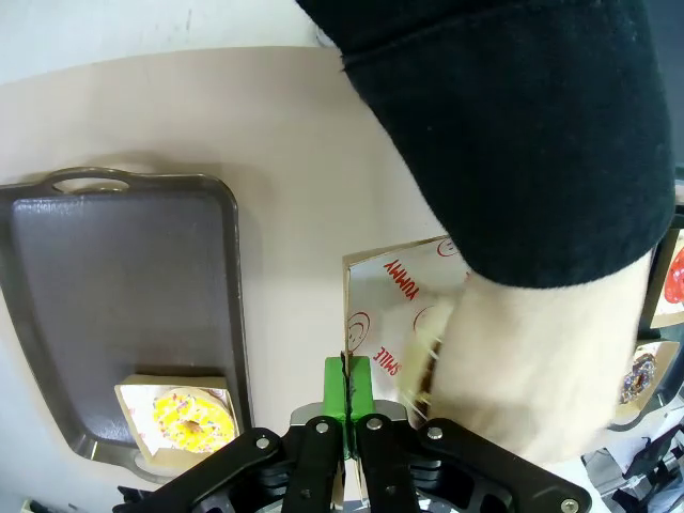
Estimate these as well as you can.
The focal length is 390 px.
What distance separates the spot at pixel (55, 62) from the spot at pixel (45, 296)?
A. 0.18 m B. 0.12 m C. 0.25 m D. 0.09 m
C.
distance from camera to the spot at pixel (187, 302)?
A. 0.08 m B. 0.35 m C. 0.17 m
B.
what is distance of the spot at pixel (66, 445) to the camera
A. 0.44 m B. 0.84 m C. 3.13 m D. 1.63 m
A.
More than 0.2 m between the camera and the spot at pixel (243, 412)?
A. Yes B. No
A.
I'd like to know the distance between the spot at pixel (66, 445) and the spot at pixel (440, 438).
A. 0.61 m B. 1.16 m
A.
